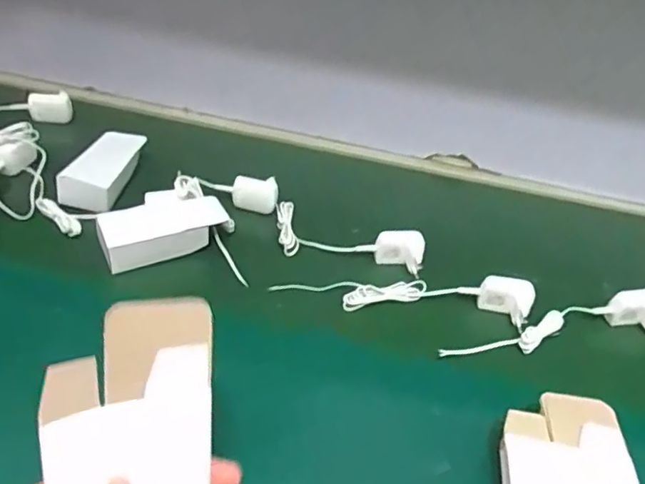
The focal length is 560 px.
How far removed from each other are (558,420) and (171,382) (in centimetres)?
35.1

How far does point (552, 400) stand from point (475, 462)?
0.302ft

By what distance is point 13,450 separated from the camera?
0.54 metres

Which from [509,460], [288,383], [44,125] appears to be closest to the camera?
[509,460]

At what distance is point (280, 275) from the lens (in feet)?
2.23

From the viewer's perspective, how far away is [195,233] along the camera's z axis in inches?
26.29

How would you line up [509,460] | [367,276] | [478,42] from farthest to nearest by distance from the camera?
[478,42], [367,276], [509,460]

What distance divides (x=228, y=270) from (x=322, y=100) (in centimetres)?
52.0

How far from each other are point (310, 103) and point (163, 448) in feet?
2.86

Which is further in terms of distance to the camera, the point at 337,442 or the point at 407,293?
the point at 407,293

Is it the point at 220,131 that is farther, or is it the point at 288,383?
the point at 220,131

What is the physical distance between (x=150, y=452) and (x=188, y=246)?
0.38 metres

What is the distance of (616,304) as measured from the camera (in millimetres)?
677

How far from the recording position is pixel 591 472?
0.46 m

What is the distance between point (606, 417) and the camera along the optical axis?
1.672 feet

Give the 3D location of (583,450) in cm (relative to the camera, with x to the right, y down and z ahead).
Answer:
(22.3, 17.8, 47.8)

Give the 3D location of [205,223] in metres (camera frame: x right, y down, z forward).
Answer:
(-0.140, -0.022, 0.668)

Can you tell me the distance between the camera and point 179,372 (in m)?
0.33

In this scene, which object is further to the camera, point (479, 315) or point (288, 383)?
point (479, 315)

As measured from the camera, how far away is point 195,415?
0.33 meters

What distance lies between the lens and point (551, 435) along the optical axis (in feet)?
1.59

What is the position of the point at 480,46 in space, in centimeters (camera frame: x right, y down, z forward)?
(32.0, -39.6, 113.1)

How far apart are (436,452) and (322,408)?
112mm
